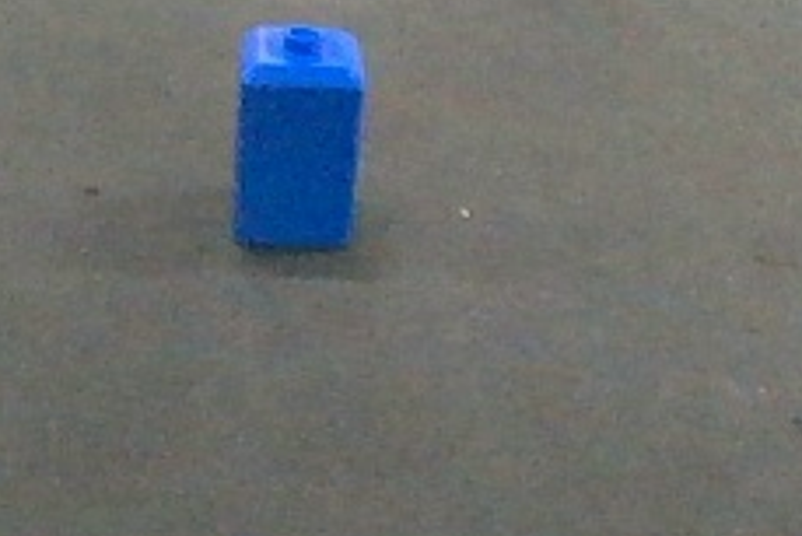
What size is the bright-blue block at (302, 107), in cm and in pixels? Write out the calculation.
Real span ≈ 8.4 cm
Edge pixels: (294, 245), (307, 25)
Span in the image = √((307 − 294)² + (245 − 25)²) = 220 px
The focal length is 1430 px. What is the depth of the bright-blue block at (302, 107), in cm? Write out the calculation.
Distance = focal length × real span ÷ span in the image = 1430 × 8.4 ÷ 220 = 54.6 cm
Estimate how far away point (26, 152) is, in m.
0.610
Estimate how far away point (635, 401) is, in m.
0.475
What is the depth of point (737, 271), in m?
0.550
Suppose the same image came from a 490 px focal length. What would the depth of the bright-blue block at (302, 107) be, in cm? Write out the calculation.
Distance = focal length × real span ÷ span in the image = 490 × 8.4 ÷ 220 = 18.7 cm
